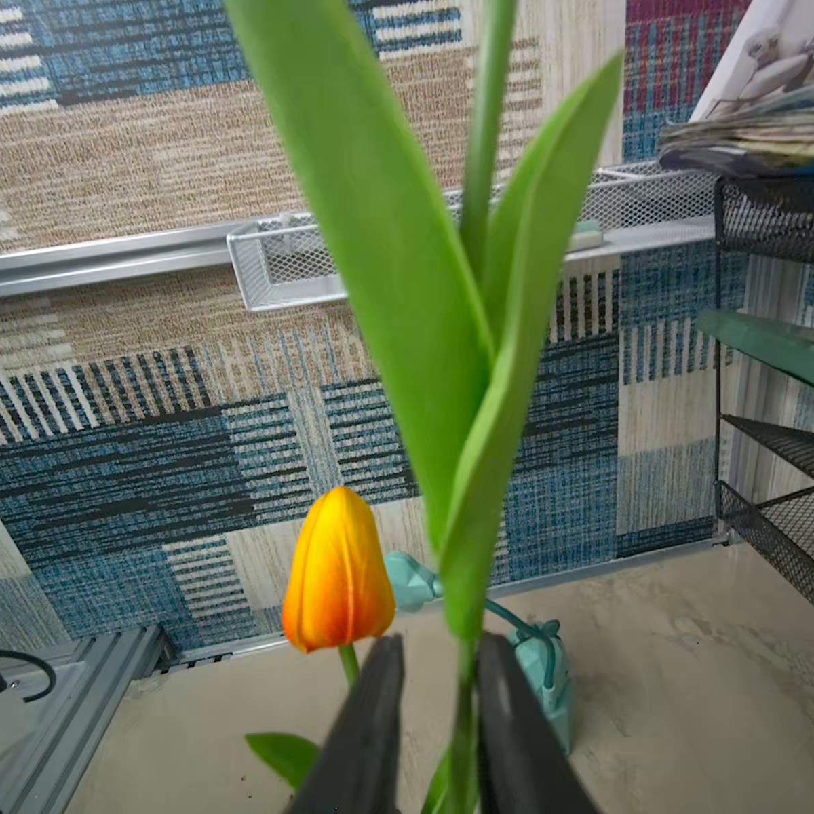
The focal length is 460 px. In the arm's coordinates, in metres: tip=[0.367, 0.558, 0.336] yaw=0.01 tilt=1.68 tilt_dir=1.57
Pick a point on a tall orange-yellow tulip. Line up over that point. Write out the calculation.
Tall orange-yellow tulip: pixel (340, 606)
Spot straight below the gripper: (442, 664)
Gap right in the image ~ -0.030 m
Gap up in the image ~ 0.030 m
Image right, in the arm's axes = (cos(yaw), sin(yaw)) = (cos(0.01), sin(0.01)) = (1.000, 0.010)
Image up, in the arm's axes = (-sin(yaw), cos(yaw)) = (-0.010, 1.000)
Move = gap right * image right + gap up * image up = -0.030 * (1.000, 0.010) + 0.030 * (-0.010, 1.000) = (-0.030, 0.030) m
Goal = tip + move = (0.367, 0.558) + (-0.030, 0.030) = (0.337, 0.588) m
Length of the move = sqrt((-0.030)**2 + 0.030**2) = 0.042 m
Lined up before moving (within 0.02 m)? 0.042 >= 0.02, so no
